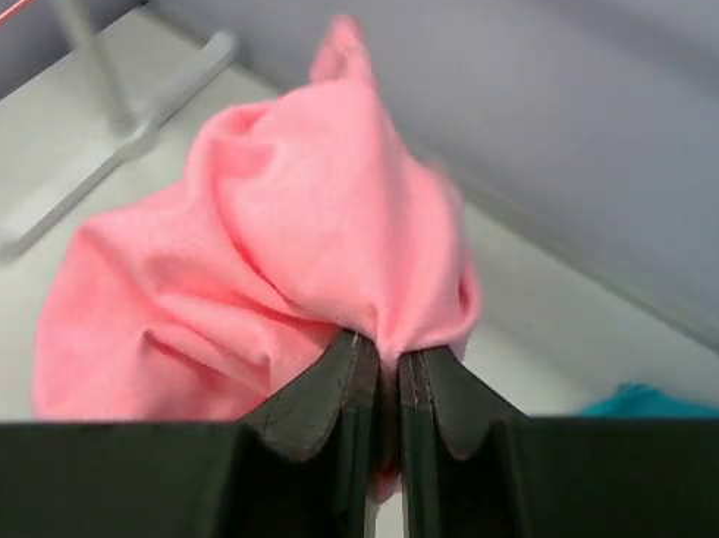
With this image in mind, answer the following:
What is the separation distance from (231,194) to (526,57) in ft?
1.429

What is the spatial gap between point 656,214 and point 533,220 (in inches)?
5.54

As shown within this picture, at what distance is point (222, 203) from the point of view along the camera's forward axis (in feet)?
0.490

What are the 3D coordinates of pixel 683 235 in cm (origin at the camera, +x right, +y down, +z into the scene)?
(31.2, -3.2, 53.8)

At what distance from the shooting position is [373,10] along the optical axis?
1.890 ft

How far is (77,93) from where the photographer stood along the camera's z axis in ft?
2.346

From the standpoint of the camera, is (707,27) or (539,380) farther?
(539,380)

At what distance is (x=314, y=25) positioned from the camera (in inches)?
25.42

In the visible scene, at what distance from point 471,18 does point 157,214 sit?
444 mm

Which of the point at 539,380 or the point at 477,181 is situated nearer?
the point at 539,380

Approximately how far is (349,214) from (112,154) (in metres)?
0.594

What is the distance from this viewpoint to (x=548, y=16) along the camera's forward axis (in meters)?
0.463

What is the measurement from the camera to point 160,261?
0.482 feet

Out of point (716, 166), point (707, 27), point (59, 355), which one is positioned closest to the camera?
point (59, 355)

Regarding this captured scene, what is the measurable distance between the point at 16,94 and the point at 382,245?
0.743 meters

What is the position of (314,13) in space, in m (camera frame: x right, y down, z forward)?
(-0.049, -0.283, 0.632)

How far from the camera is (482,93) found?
56.8 cm

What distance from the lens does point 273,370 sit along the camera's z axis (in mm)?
139

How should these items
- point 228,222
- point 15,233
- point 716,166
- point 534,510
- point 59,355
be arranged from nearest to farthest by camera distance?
point 534,510, point 228,222, point 59,355, point 716,166, point 15,233

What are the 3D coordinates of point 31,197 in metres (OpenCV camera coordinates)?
(-0.345, -0.076, 0.620)

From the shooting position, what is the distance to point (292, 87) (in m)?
0.739

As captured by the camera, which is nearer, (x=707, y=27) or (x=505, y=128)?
(x=707, y=27)

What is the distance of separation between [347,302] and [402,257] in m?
0.017
